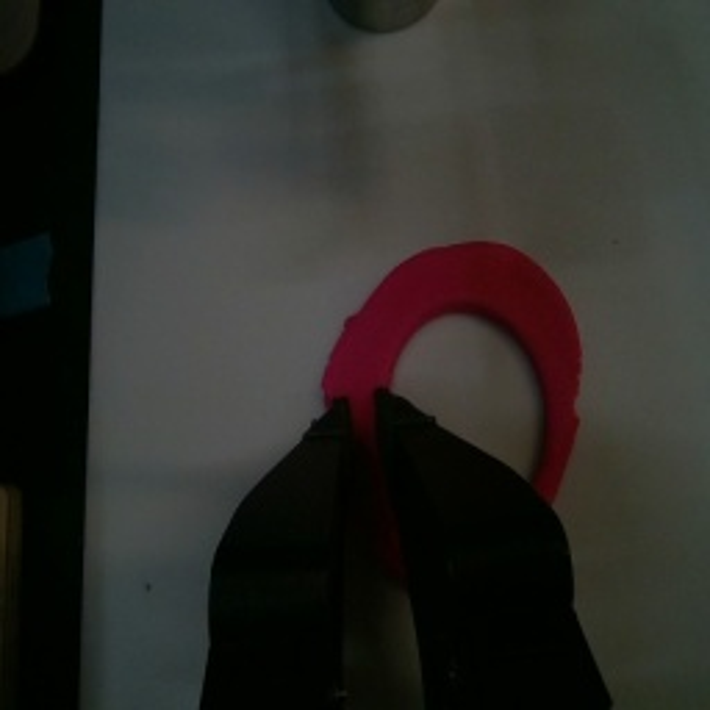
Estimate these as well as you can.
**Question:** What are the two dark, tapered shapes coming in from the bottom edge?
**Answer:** They are the black jaws of a gripper.

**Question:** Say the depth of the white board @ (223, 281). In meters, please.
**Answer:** 0.156

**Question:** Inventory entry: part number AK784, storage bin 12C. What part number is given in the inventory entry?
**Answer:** The part number given is AK784.

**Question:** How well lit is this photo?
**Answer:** The photo is dimly lit, with dark areas and soft shadows across the surface.

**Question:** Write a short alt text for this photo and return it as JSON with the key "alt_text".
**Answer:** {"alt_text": "Two black gripper jaws on either side of part of a pink ring lying on a pale surface"}

